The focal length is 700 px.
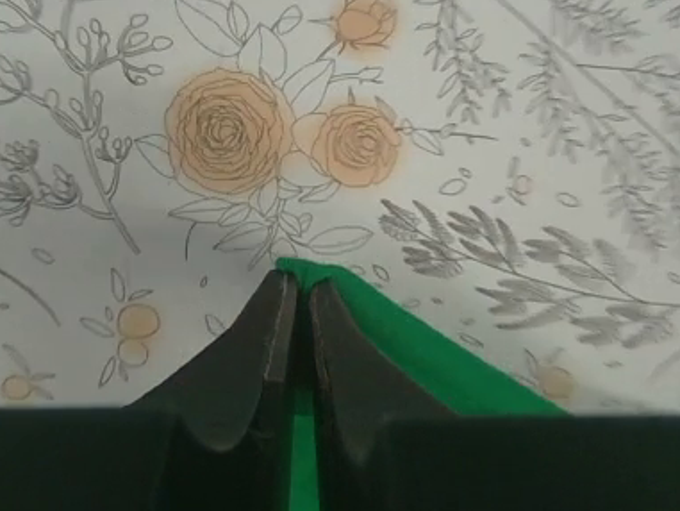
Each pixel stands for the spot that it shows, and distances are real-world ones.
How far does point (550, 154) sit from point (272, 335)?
15.4 cm

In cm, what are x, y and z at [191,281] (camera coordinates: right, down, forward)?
(-4.7, 0.8, 21.9)

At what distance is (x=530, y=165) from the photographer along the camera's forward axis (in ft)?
0.758

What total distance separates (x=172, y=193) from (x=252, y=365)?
13.0 centimetres

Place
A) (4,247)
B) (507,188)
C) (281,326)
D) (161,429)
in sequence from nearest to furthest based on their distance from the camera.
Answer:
(161,429) < (281,326) < (4,247) < (507,188)

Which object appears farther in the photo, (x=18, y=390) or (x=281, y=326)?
(x=18, y=390)

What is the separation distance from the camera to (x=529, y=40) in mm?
226

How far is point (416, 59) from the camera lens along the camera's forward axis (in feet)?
0.727

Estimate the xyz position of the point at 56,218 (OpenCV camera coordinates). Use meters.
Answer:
(-0.087, -0.011, 0.210)

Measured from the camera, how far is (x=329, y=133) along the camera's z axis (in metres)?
0.220

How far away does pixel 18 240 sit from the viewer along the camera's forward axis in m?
0.209

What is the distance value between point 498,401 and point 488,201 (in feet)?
0.213

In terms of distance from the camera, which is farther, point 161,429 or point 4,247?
point 4,247

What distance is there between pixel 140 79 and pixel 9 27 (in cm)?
4.2

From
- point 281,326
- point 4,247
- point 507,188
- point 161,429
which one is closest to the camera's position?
point 161,429

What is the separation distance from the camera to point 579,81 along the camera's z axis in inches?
9.07

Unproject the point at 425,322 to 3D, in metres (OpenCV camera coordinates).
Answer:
(0.028, 0.021, 0.231)

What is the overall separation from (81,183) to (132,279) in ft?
0.110

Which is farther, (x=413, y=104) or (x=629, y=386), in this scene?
(x=629, y=386)

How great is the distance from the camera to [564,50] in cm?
22.8

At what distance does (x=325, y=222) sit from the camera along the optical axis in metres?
0.223

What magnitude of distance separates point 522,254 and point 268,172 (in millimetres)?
87

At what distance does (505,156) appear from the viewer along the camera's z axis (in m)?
0.229
